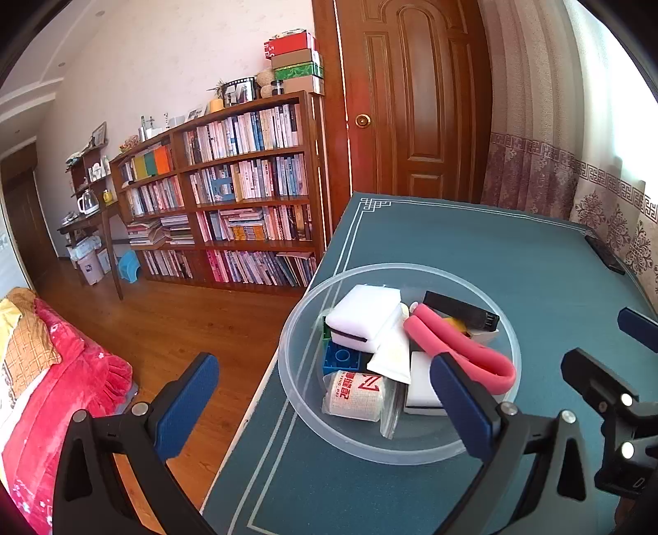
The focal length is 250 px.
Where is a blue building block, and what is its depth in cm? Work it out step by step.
Position in the image: (339, 357)
Opposite edges: (324, 357), (360, 363)
Size in pixels = √((360 − 324)² + (363 − 357)²) = 36 px
Actual size ≈ 3.2 cm
Distance from the camera = focal length × actual size ÷ size in pixels = 250 × 3.2 ÷ 36 = 22.2 cm
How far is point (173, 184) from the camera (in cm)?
130.1
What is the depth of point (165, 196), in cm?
136.7
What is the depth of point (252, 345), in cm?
119.8
